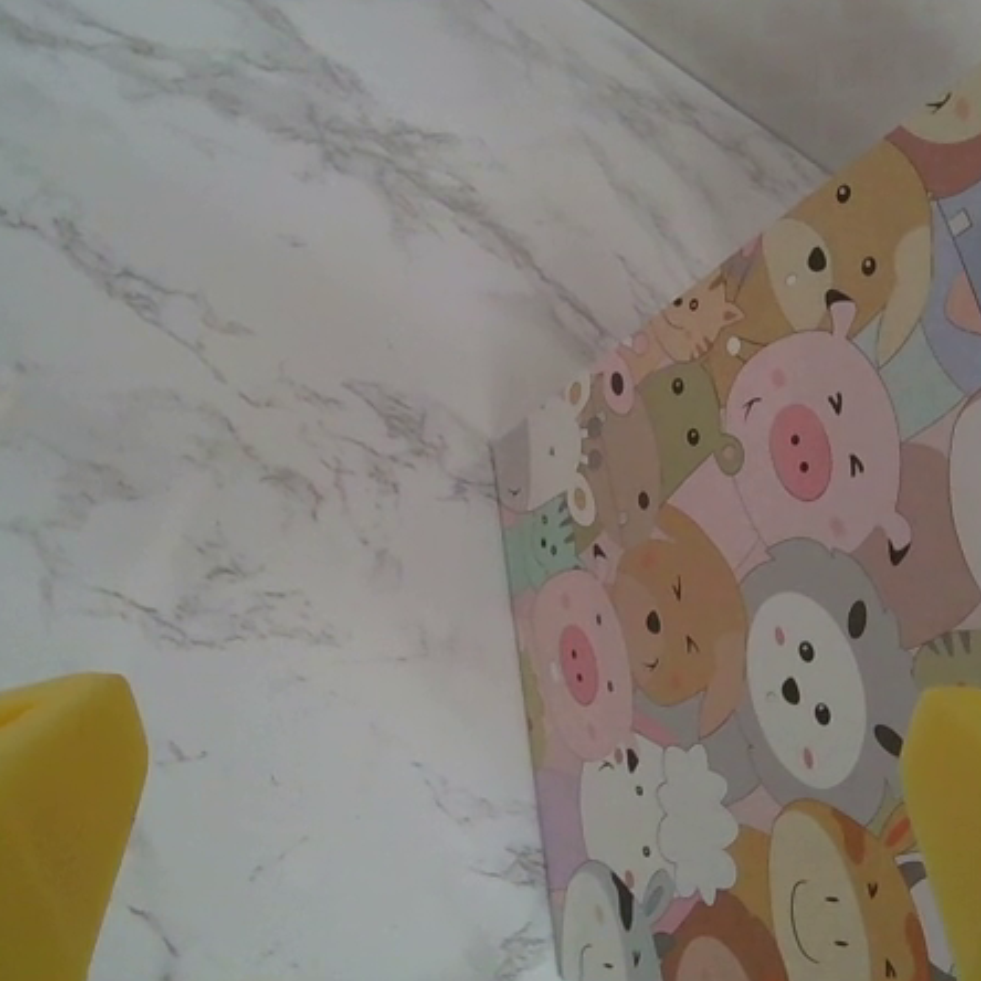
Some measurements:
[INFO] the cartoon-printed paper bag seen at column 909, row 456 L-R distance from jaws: right: 9.2cm
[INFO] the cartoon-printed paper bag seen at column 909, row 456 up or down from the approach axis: down
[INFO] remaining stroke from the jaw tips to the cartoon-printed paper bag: 11.4cm
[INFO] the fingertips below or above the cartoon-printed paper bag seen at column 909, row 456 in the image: below
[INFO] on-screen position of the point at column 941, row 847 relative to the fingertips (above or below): below
